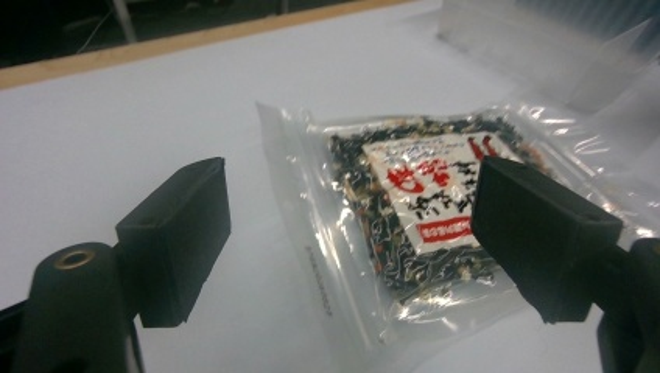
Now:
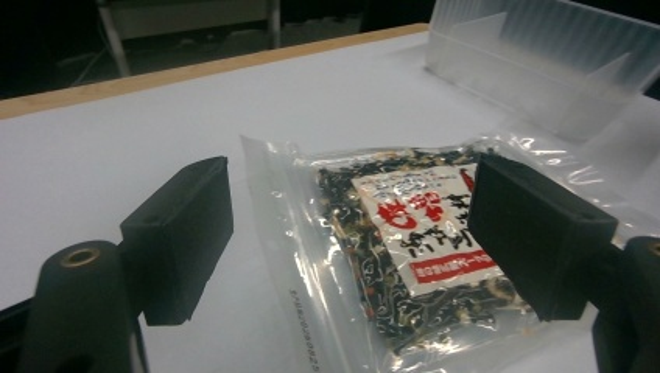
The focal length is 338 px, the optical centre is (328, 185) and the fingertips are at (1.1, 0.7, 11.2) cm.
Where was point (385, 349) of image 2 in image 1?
[392, 300]
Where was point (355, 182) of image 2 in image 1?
[366, 148]
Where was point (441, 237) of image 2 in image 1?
[447, 201]
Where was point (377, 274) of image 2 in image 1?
[385, 234]
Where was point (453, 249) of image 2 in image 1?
[458, 212]
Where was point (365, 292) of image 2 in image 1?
[374, 250]
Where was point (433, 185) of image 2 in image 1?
[441, 153]
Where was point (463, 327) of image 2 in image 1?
[463, 282]
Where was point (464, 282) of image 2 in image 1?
[466, 242]
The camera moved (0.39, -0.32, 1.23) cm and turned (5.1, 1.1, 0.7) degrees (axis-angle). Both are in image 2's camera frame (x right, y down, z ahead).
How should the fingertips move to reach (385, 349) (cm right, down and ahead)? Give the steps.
Same point in image 1: (392, 300)
Lens distortion: small
Without the rotation = (392, 300) rotated by (-5.1, -1.1, -0.7) degrees = (389, 333)
Shift in y = 333 - 349 = -16 px
Pixels from centre = 333 - 185 = 148 px
Depth = (focal length × move down - pixels from centre × move ahead) / shift = (338 × (-0.32) - 148 × 1.23) / (-16) = (-108.16 - 182.04) / (-16) = -290.2 / (-16) = 18.1 cm
Right of the camera = (x - centre x) × depth / focal length = (385 - 328) × 18.1 / 338 = 3.1 cm
Down from the camera = (y - centre y) × depth / focal length = (349 - 185) × 18.1 / 338 = 8.8 cm
Offset = (right, down, depth) - fingertips = (3.1, 8.8, 18.1) - (1.1, 0.7, 11.2) = (2.0, 8.1, 6.9) cm
Between the fingers? no
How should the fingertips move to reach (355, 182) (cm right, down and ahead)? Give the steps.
Same point in image 1: (366, 148)
Lens distortion: small
Without the rotation = (366, 148) rotated by (-5.1, -1.1, -0.7) degrees = (359, 178)
Shift in x = 359 - 355 = 4 px, too small to triangulate
Estimated depth ≈ 24.6 cm
Right of the camera = (x - centre x) × depth / focal length = (355 - 328) × 24.6 / 338 = 2.0 cm
Down from the camera = (y - centre y) × depth / focal length = (182 - 185) × 24.6 / 338 = -0.2 cm
Offset = (right, down, depth) - fingertips = (2.0, -0.2, 24.6) - (1.1, 0.7, 11.2) = (0.9, -0.9, 13.4) cm
Between the fingers? no
